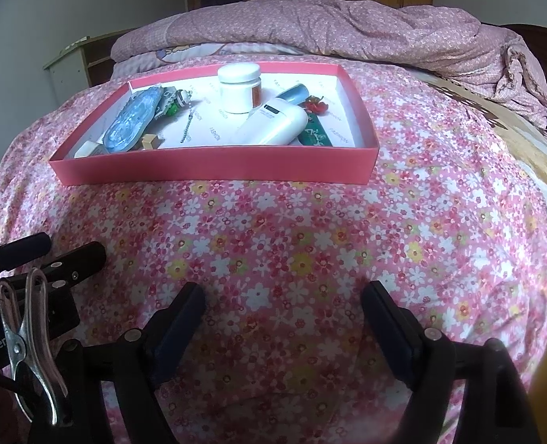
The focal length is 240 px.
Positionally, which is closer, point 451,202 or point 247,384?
point 247,384

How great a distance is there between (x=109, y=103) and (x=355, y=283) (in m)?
0.32

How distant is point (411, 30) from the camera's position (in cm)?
42.9

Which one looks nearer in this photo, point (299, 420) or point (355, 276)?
point (299, 420)

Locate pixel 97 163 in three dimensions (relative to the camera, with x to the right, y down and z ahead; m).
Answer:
(-0.138, -0.045, 0.151)

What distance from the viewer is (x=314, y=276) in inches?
4.77

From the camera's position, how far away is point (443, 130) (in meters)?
0.19

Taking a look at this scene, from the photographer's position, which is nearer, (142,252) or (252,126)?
(142,252)

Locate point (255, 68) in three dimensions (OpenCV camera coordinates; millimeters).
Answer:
(-18, -141, 192)

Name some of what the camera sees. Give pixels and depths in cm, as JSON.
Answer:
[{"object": "white case", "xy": [272, 122], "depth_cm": 14.6}, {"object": "white jar", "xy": [239, 88], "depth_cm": 19.6}, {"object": "rumpled pink quilt", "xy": [324, 29], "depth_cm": 55.2}, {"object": "green tag", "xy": [318, 134], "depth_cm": 17.4}, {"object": "shallow red box", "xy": [213, 168], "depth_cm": 15.5}, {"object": "blue correction-tape dispenser", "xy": [135, 121], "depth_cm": 18.2}]

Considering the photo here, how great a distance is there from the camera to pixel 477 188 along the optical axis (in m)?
0.14

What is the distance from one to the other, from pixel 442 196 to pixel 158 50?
0.93m

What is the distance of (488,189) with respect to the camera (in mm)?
140

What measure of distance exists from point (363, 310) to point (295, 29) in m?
0.77

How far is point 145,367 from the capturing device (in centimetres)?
5.9

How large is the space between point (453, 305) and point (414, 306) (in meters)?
0.03

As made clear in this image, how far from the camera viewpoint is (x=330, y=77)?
24.4 cm

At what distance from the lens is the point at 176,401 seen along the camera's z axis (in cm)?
8.2
